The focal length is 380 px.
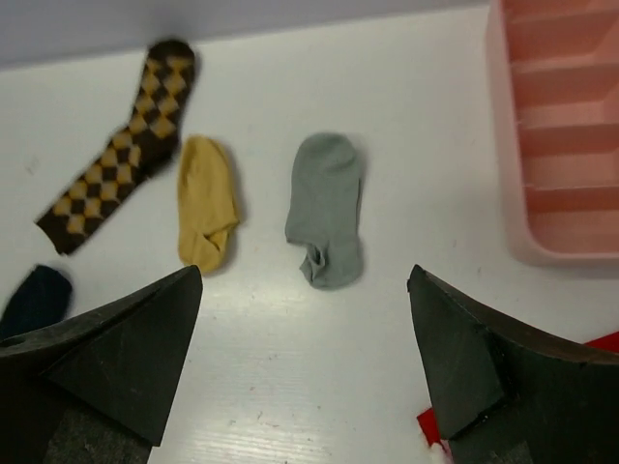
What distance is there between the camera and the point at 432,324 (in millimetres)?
115

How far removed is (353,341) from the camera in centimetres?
38.5

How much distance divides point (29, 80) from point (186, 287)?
0.630 meters

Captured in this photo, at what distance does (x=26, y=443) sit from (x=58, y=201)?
0.518 meters

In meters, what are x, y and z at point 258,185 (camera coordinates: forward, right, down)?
(0.448, -0.069, -0.053)

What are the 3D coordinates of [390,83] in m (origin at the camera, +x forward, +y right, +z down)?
(0.445, 0.086, -0.172)

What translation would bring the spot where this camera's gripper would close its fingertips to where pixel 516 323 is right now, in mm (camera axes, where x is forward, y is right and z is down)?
(-58, 54, 4)

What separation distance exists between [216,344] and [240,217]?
14.3 centimetres

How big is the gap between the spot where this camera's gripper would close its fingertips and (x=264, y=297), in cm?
27.6

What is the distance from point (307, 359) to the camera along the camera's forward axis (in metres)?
0.390

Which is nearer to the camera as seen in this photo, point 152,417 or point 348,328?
point 152,417

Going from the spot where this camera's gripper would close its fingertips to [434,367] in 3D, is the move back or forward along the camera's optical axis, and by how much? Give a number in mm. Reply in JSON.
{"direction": "back", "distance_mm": 36}

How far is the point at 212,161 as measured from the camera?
442 millimetres

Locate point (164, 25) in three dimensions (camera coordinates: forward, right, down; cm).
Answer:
(50.3, -20.4, -27.3)

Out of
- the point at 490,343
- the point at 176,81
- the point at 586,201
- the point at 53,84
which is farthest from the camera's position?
the point at 53,84

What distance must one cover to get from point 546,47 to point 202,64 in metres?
0.410

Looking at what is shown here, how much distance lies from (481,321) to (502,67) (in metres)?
0.340

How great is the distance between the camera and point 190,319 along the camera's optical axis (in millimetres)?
133

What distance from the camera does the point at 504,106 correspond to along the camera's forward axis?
1.168 ft

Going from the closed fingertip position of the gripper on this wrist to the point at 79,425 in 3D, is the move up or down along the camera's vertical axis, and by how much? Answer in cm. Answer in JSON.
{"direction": "down", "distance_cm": 2.0}

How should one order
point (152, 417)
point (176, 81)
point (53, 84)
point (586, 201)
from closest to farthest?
point (152, 417) < point (586, 201) < point (176, 81) < point (53, 84)

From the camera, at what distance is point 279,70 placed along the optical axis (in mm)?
480

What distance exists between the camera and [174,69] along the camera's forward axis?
1.628 ft

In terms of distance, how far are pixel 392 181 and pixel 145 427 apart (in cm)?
35.7

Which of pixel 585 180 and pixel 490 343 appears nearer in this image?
pixel 490 343

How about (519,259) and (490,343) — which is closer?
(490,343)

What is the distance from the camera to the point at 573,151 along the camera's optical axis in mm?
372
